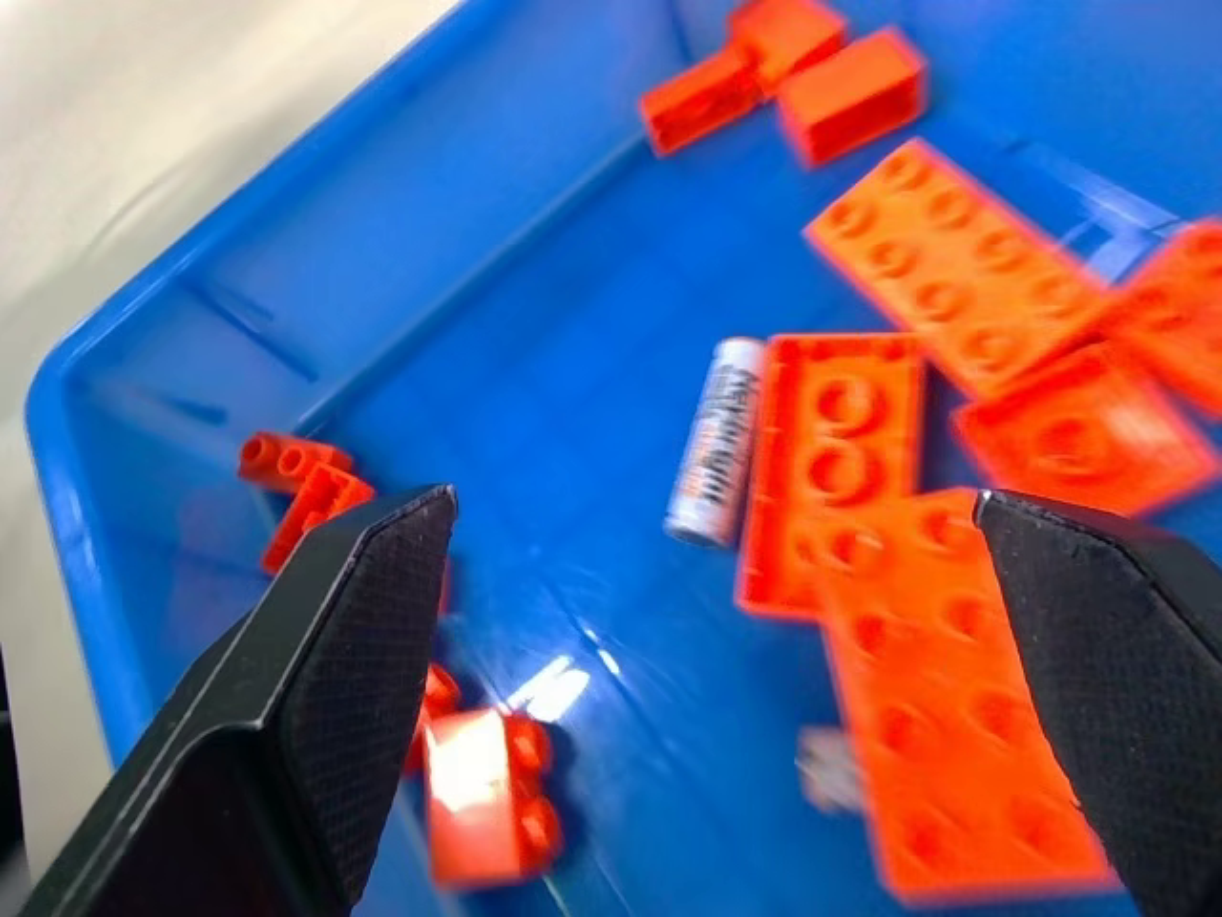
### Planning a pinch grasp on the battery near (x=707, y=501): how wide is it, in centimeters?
Approximately 1.4 cm.

